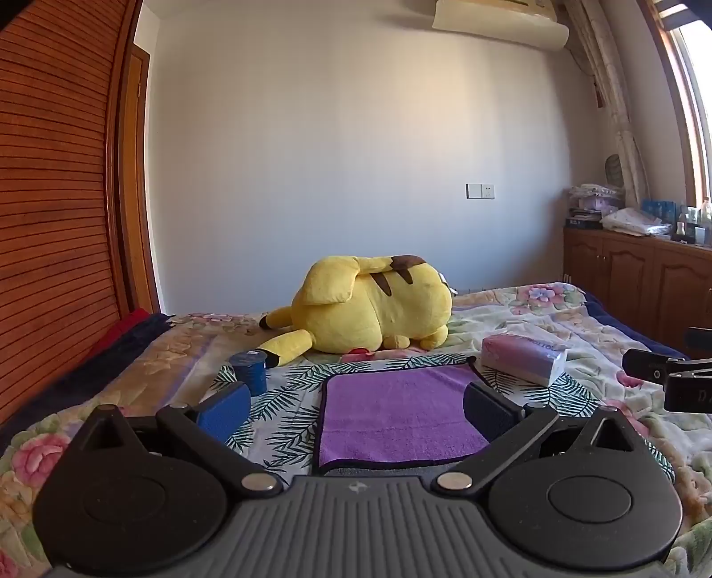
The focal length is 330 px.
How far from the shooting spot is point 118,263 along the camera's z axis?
2.394ft

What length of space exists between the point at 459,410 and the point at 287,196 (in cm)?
146.8

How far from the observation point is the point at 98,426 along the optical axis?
7.0cm

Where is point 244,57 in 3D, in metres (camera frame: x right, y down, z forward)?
(-0.640, -1.407, 1.378)

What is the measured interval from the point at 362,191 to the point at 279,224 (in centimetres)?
46.1

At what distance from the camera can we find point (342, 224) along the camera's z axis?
1671 mm

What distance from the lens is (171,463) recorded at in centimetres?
6.2

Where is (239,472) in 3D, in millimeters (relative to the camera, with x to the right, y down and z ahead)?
(-27, 37, 64)

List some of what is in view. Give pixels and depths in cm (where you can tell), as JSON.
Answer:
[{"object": "wooden wardrobe", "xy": [54, 200]}, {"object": "yellow plush toy", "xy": [370, 307], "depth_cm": 73.5}, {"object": "leaf-patterned bed sheet", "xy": [285, 414], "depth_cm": 48.1}, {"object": "blue cup", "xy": [252, 371], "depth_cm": 52.0}, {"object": "purple towel", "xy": [398, 416], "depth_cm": 45.7}, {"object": "tissue pack", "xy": [525, 358], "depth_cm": 51.8}]

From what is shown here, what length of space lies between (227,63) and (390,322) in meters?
1.750

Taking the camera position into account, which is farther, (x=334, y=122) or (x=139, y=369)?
(x=334, y=122)

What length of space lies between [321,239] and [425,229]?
21.45 inches

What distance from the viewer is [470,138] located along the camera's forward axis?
5.124 ft

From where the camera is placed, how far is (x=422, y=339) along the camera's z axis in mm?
775

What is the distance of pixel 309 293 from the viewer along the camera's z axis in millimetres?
689

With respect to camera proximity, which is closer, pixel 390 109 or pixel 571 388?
pixel 571 388

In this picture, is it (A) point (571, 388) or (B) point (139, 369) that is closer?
(A) point (571, 388)

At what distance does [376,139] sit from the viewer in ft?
5.114
